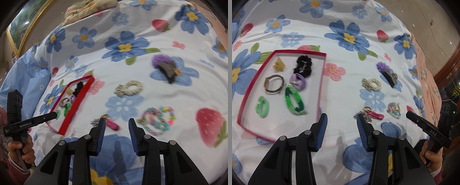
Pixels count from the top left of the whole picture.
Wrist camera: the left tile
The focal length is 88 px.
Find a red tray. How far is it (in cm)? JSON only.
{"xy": [79, 102], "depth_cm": 32.2}
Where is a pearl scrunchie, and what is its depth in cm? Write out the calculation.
Position in the image: (130, 87)
Edge pixels: (114, 90), (143, 85)
Size in the image = √((143 − 114)² + (90 − 85)²) = 29 px
True size ≈ 9.3 cm
Distance = focal length × true size ÷ size in the image = 88 × 9.3 ÷ 29 = 28.2 cm
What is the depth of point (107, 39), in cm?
46.9
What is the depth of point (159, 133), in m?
0.152
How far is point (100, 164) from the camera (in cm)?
13.8
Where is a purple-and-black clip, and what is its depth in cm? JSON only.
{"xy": [166, 66], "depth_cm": 22.7}
